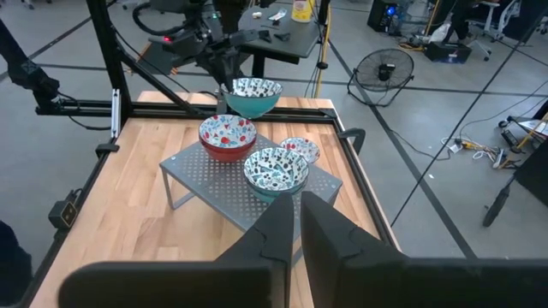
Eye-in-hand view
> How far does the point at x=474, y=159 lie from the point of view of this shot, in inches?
92.3
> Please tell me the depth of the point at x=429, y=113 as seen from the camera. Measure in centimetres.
287.1
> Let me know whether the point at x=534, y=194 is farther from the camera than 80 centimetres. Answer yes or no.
yes
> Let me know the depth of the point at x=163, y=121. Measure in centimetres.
92.1
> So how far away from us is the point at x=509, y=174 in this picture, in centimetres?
224.3
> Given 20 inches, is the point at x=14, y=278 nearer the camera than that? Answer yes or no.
no
